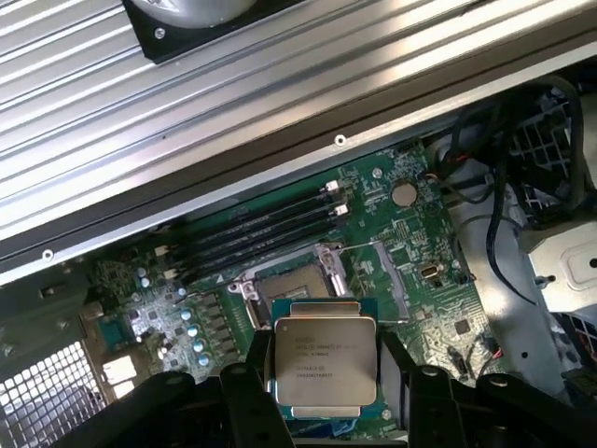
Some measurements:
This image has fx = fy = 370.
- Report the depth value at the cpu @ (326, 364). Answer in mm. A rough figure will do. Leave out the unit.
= 140
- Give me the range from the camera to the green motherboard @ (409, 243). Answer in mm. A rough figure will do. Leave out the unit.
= 308
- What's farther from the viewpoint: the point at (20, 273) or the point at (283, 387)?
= point at (20, 273)
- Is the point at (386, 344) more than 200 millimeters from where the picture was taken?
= nope
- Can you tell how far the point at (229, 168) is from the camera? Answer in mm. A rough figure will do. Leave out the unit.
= 157
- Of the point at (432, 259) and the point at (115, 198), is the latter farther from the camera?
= nope
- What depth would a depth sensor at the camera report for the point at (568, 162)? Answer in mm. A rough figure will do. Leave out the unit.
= 237
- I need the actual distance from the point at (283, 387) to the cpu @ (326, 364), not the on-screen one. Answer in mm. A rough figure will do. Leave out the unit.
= 19
